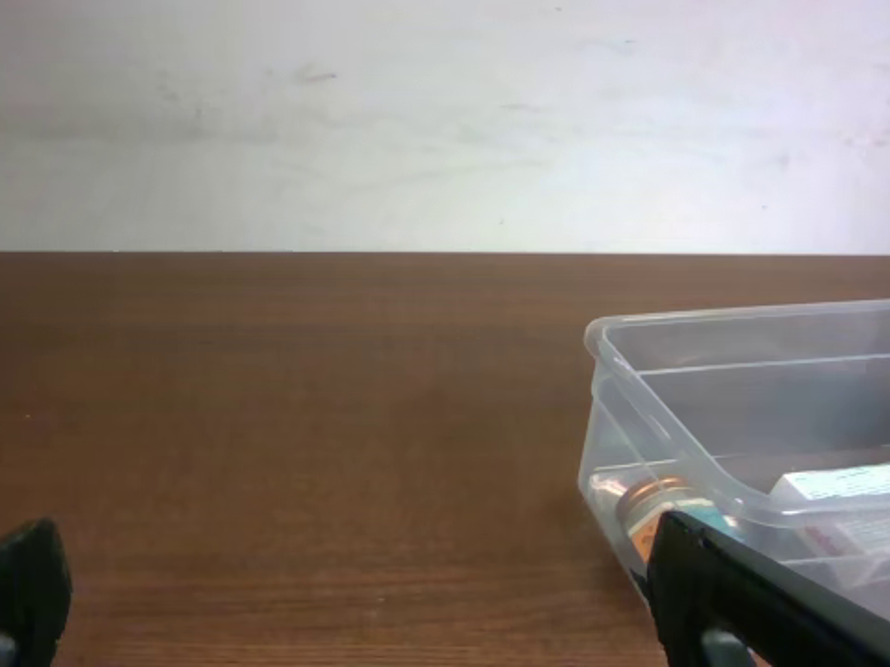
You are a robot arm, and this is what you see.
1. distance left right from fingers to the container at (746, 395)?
Right: 21.4 cm
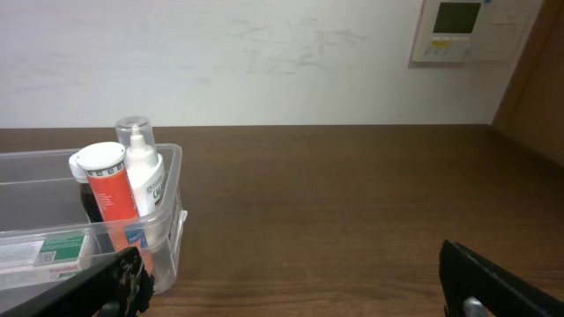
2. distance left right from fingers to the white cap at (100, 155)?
Left: 13.7 cm
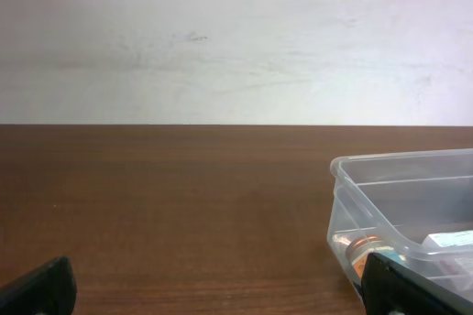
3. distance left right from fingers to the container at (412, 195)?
Right: 21.7 cm
